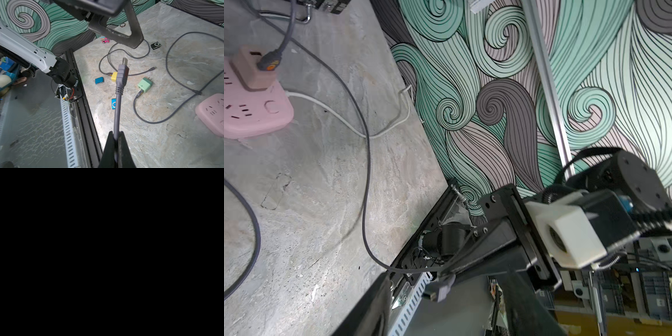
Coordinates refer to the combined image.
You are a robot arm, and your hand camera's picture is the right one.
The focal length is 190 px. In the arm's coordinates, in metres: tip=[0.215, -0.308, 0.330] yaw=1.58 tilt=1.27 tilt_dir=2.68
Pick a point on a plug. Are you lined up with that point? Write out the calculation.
Plug: at (439, 288)
Going straight down, the gripper lands at: (244, 287)
Error right in the picture: about 0.060 m
Error up in the picture: about -0.004 m
Picture right, in the arm's axes = (cos(yaw), sin(yaw)) = (cos(1.58), sin(1.58)) = (-0.009, 1.000)
Picture up, in the arm's axes = (-sin(yaw), cos(yaw)) = (-1.000, -0.009)
Move = error right * picture right + error up * picture up = 0.060 * (-0.009, 1.000) + (-0.004) * (-1.000, -0.009) = (0.003, 0.060) m
Goal = tip + move = (0.215, -0.308) + (0.003, 0.060) = (0.218, -0.248) m
Length of the move = sqrt(0.003^2 + 0.060^2) = 0.060 m
Lined up (within 0.02 m)? 0.060 >= 0.02, so no
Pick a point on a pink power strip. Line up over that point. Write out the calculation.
Pink power strip: at (234, 109)
Going straight down, the gripper lands at: (244, 287)
Error right in the picture: about -0.100 m
Error up in the picture: about 0.190 m
Picture right, in the arm's axes = (cos(yaw), sin(yaw)) = (cos(1.58), sin(1.58)) = (-0.009, 1.000)
Picture up, in the arm's axes = (-sin(yaw), cos(yaw)) = (-1.000, -0.009)
Move = error right * picture right + error up * picture up = -0.100 * (-0.009, 1.000) + 0.190 * (-1.000, -0.009) = (-0.189, -0.102) m
Goal = tip + move = (0.215, -0.308) + (-0.189, -0.102) = (0.026, -0.410) m
Length of the move = sqrt((-0.189)^2 + (-0.102)^2) = 0.215 m
Already lined up (within 0.02 m)? 0.215 >= 0.02, so no
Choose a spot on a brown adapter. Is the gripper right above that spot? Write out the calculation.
Brown adapter: at (252, 68)
Going straight down, the gripper lands at: (244, 287)
Error right in the picture: about -0.107 m (measured in the arm's xy plane; from this camera angle, the point appears right of the landing spot)
Error up in the picture: about 0.225 m
Picture right, in the arm's axes = (cos(yaw), sin(yaw)) = (cos(1.58), sin(1.58)) = (-0.009, 1.000)
Picture up, in the arm's axes = (-sin(yaw), cos(yaw)) = (-1.000, -0.009)
Move = error right * picture right + error up * picture up = -0.107 * (-0.009, 1.000) + 0.225 * (-1.000, -0.009) = (-0.224, -0.109) m
Goal = tip + move = (0.215, -0.308) + (-0.224, -0.109) = (-0.009, -0.417) m
Length of the move = sqrt((-0.224)^2 + (-0.109)^2) = 0.249 m
Lined up (within 0.02 m)? 0.249 >= 0.02, so no
